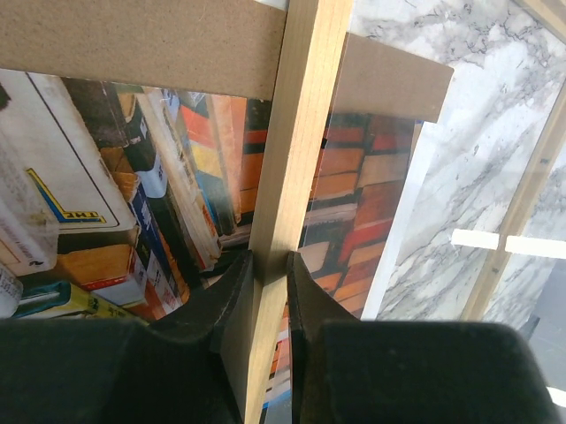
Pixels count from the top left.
The range from the camera to pixel (261, 141) is 13.5 centimetres.
The range from the camera to pixel (494, 330) is 3.4 centimetres.
The range from the camera to pixel (72, 314) is 11.7 centimetres.
The range from the camera to pixel (242, 252) is 14.5 centimetres.
The range from the camera to pixel (366, 208) is 19.3 centimetres.
The range from the camera to pixel (26, 94) is 8.7 centimetres.
From the viewpoint of this photo, pixel (346, 49) is 14.3 centimetres away.
